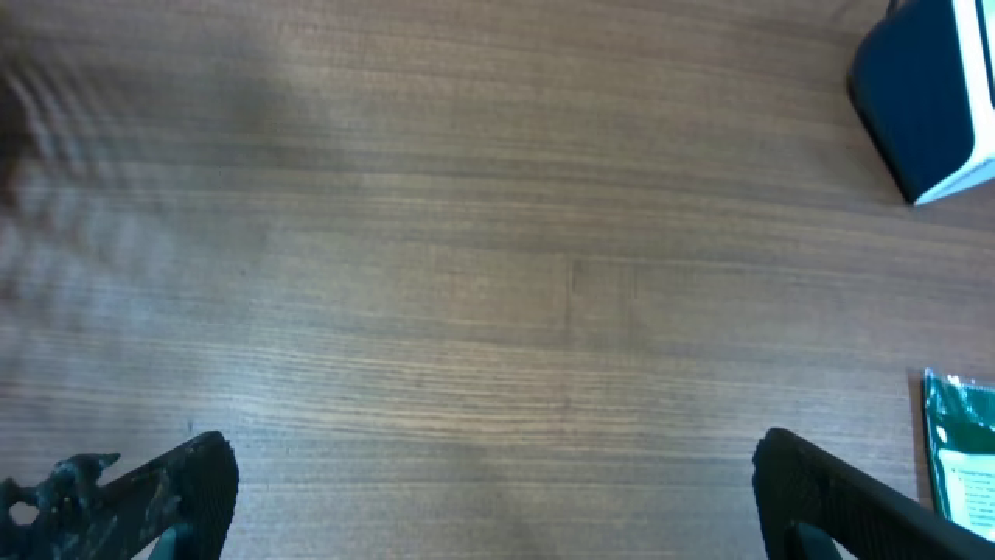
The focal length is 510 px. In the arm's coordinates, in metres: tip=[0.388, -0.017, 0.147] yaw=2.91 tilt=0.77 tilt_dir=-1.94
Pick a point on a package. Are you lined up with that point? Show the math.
Package: pixel (958, 399)
Spot straight below the gripper: (450, 447)
Error right in the picture ≈ 0.298 m
Error up in the picture ≈ 0.029 m
Picture right, in the arm's axes = (cos(yaw), sin(yaw)) = (cos(2.91), sin(2.91)) = (-0.973, 0.230)
Picture up, in the arm's axes = (-sin(yaw), cos(yaw)) = (-0.230, -0.973)
Move = error right × picture right + error up × picture up = 0.298 × (-0.973, 0.230) + 0.029 × (-0.230, -0.973) = (-0.297, 0.040) m
Goal = tip + move = (0.388, -0.017) + (-0.297, 0.040) = (0.091, 0.023) m
Distance to move = √((-0.297)² + 0.040²) = 0.300 m
Lined up (within 0.02 m)? 0.300 ≥ 0.02, so no
